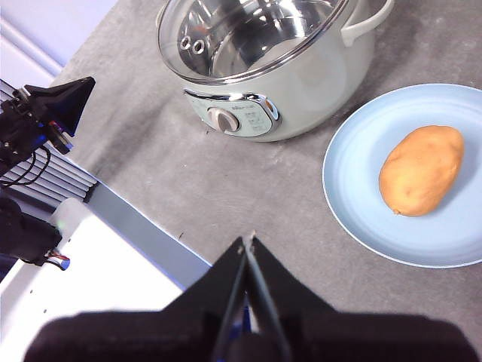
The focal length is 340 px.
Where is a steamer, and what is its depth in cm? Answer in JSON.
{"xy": [278, 83], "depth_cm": 34.4}
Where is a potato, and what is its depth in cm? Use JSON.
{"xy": [422, 170], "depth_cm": 30.6}
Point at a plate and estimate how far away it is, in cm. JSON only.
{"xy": [362, 204], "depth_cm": 36.9}
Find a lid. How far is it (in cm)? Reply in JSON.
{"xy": [249, 34], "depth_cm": 50.4}
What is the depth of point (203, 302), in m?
0.082
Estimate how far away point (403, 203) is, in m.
0.316
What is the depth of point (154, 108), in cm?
58.8
